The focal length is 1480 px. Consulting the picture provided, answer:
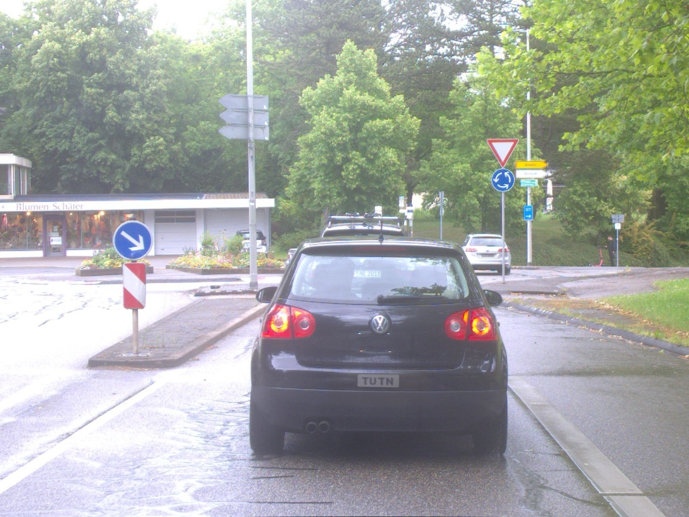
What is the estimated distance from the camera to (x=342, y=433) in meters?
9.40

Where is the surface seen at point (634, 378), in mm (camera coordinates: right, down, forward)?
(3099, 1269, 15767)

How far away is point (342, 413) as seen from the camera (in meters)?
9.17

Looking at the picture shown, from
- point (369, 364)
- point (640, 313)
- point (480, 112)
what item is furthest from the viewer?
point (480, 112)

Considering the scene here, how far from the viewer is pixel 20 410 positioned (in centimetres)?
1223

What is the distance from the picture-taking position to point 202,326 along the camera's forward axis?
70.6ft

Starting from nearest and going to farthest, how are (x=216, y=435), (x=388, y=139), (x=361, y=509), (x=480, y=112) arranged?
(x=361, y=509) < (x=216, y=435) < (x=388, y=139) < (x=480, y=112)

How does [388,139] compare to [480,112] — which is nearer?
[388,139]

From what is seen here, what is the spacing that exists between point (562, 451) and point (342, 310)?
2.17m

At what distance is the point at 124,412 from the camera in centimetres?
1208

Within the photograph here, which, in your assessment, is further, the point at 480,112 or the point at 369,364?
the point at 480,112

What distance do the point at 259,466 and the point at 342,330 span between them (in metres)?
1.08

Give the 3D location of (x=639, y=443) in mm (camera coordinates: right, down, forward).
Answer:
(2173, 1357, 10857)

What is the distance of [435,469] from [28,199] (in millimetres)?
72213

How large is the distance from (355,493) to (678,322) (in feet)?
46.2

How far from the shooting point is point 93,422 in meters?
11.4

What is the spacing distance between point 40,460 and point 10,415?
2.16 m

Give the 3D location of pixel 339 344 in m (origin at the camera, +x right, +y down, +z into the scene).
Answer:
(-0.03, 0.53, 9.23)

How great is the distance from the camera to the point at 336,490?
8737mm

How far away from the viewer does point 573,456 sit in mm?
10359

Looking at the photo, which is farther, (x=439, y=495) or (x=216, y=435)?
(x=216, y=435)

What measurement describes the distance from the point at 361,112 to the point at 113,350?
54.2 m

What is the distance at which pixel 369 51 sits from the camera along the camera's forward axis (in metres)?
73.9
